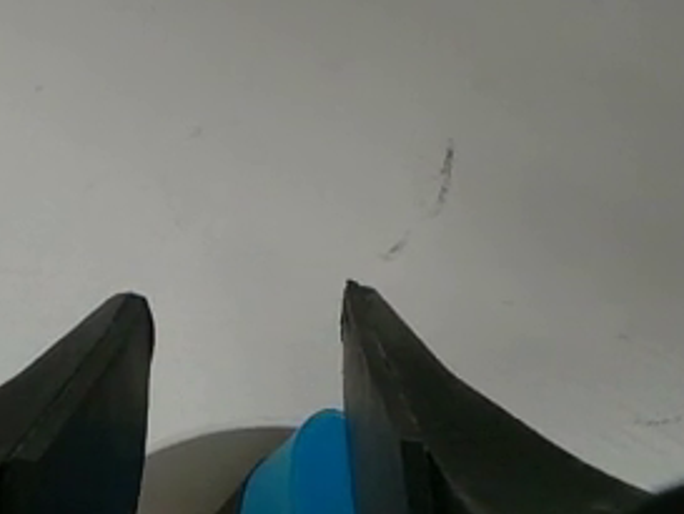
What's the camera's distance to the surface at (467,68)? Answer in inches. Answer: about 13.0 in
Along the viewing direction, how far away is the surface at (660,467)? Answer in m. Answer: about 0.260 m
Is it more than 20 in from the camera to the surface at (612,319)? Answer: no
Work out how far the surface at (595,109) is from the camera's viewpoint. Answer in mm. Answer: about 307 mm
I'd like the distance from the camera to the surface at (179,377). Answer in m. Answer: about 0.320 m
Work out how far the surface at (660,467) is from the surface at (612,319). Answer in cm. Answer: about 4.1 cm
